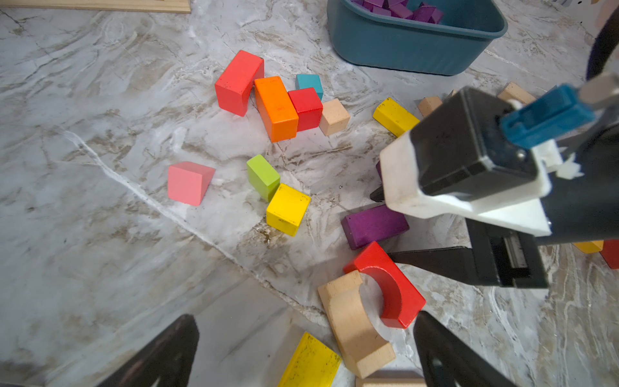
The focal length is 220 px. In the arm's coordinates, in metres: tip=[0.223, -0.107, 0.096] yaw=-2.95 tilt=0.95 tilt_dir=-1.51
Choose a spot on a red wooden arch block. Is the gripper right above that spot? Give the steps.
Red wooden arch block: at (388, 288)
Where the gripper would land: (286, 321)
Error right in the image ≈ 0.083 m
Error up in the image ≈ 0.024 m
Image right, in the arm's axes = (cos(yaw), sin(yaw)) = (cos(-2.95), sin(-2.95)) = (-0.982, -0.190)
Image up, in the arm's axes = (-sin(yaw), cos(yaw)) = (0.190, -0.982)
Move = error right * image right + error up * image up = 0.083 * (-0.982, -0.190) + 0.024 * (0.190, -0.982) = (-0.077, -0.039) m
Goal = tip + move = (0.223, -0.107) + (-0.077, -0.039) = (0.146, -0.146) m
Distance to move = sqrt((-0.077)^2 + (-0.039)^2) = 0.086 m
Lined up (within 0.02 m)? 0.086 >= 0.02, so no
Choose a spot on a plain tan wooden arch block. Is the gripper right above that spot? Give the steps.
Plain tan wooden arch block: at (352, 321)
Where the gripper would land: (286, 321)
Error right in the image ≈ 0.051 m
Error up in the image ≈ 0.000 m
Image right, in the arm's axes = (cos(yaw), sin(yaw)) = (cos(-2.95), sin(-2.95)) = (-0.982, -0.190)
Image up, in the arm's axes = (-sin(yaw), cos(yaw)) = (0.190, -0.982)
Move = error right * image right + error up * image up = 0.051 * (-0.982, -0.190) + 0.000 * (0.190, -0.982) = (-0.050, -0.010) m
Goal = tip + move = (0.223, -0.107) + (-0.050, -0.010) = (0.173, -0.117) m
Distance to move = sqrt((-0.050)^2 + (-0.010)^2) = 0.051 m
Lined up (within 0.02 m)? 0.051 >= 0.02, so no
